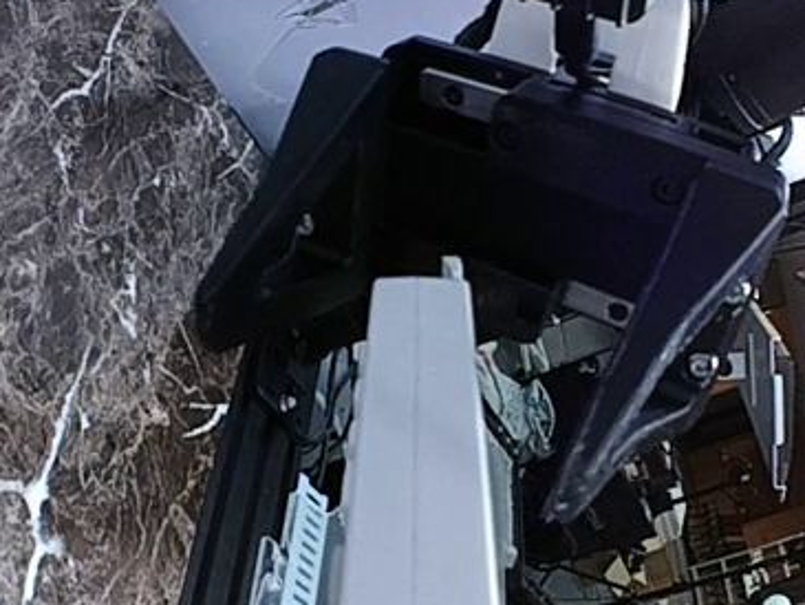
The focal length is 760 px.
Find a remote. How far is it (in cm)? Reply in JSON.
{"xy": [420, 524], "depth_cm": 9.4}
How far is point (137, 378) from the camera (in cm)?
43.2
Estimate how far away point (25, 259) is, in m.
0.38
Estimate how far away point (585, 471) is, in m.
0.12
